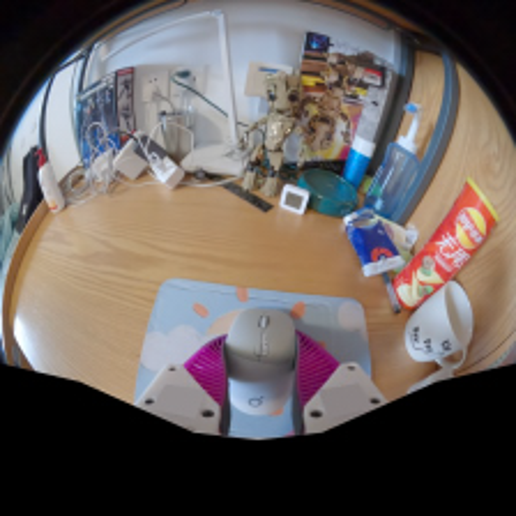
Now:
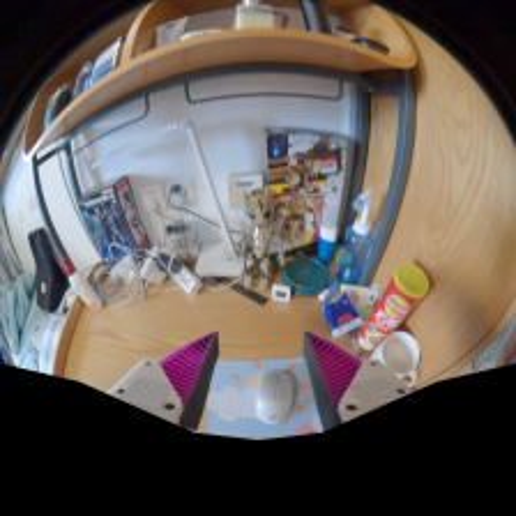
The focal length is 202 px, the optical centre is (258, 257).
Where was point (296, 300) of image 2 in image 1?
[312, 216]
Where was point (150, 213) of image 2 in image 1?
[147, 102]
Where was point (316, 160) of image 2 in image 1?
[359, 67]
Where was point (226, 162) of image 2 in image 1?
[252, 53]
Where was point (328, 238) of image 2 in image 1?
[362, 151]
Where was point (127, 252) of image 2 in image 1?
[109, 146]
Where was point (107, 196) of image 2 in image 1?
[105, 83]
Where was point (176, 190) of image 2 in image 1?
[183, 75]
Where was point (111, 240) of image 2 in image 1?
[95, 133]
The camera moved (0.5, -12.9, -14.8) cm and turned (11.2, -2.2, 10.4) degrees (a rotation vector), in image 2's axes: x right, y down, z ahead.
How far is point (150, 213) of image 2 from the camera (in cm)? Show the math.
In image 1: (147, 102)
Lens distortion: too large to triangulate
Depth by eye ≈ 55.2 cm
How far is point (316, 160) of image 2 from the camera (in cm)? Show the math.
In image 1: (359, 67)
Lens distortion: too large to triangulate
Depth by eye ≈ 41.0 cm
